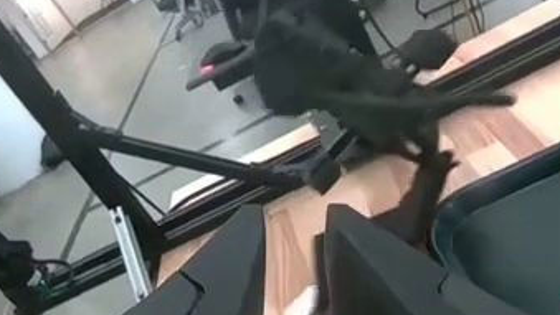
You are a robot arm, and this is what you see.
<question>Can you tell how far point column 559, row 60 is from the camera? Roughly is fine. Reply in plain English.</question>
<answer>Looking through the camera, point column 559, row 60 is about 29 inches away.</answer>
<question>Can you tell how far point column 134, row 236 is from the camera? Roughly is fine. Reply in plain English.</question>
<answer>Looking through the camera, point column 134, row 236 is about 31 inches away.</answer>
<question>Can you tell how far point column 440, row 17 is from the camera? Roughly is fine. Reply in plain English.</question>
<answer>Looking through the camera, point column 440, row 17 is about 121 inches away.</answer>
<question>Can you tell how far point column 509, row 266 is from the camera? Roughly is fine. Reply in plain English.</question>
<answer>Looking through the camera, point column 509, row 266 is about 20 inches away.</answer>
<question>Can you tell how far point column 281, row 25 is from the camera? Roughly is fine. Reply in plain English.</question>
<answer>Looking through the camera, point column 281, row 25 is about 16 inches away.</answer>
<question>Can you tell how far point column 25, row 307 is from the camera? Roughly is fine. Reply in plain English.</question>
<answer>Looking through the camera, point column 25, row 307 is about 35 inches away.</answer>
